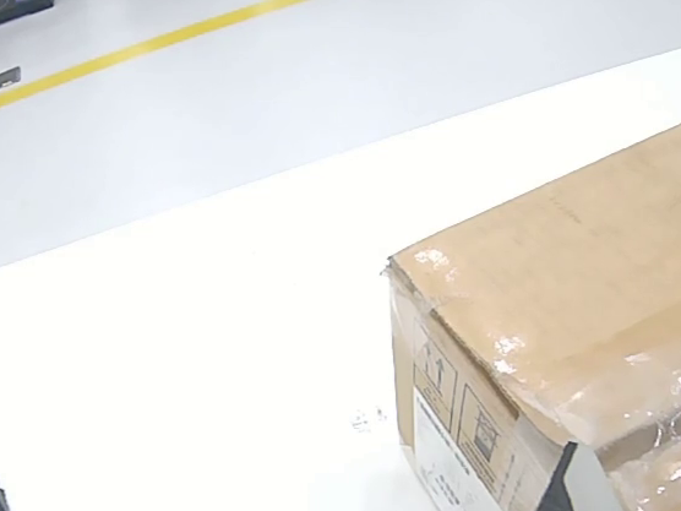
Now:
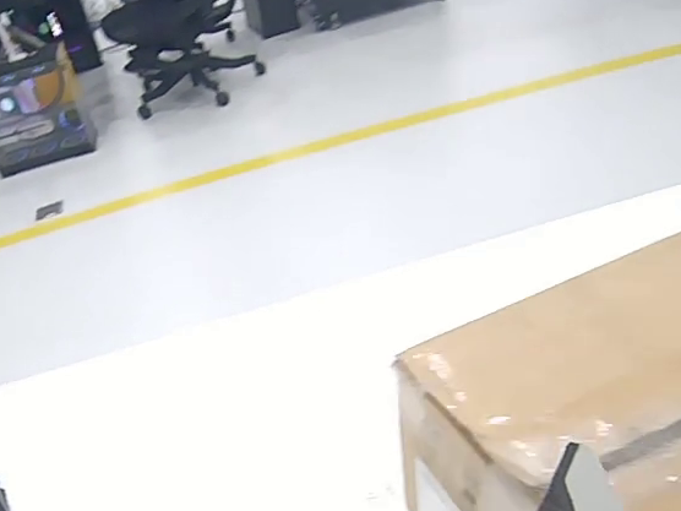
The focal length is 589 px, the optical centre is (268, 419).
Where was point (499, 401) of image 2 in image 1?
[523, 322]
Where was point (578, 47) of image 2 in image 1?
out of view
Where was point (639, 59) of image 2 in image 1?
out of view
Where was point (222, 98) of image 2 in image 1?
out of view
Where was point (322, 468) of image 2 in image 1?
[302, 387]
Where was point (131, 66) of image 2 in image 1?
out of view
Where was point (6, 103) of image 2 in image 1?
out of view
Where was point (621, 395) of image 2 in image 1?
out of view
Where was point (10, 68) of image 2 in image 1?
out of view
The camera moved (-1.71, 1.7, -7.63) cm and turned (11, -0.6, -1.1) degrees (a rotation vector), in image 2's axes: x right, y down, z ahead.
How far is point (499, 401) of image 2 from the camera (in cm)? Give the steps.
Match in image 1: (523, 322)
Lens distortion: small
Without the rotation = (523, 322) rotated by (-11, 0.6, 1.1) degrees = (528, 441)
Shift in y = 441 - 401 = 40 px
Pixels from centre = 441 - 419 = 22 px
Depth = (focal length · move down - pixels from centre · move ahead) / shift = (589 · 1.7 - 22 · (-7.63)) / 40 = (1001.3 - (-167.86)) / 40 = 1169.16 / 40 = 29.2 cm
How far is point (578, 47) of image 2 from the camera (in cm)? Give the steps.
Match in image 1: out of view, so can't triangulate
Depth ≈ 251.9 cm
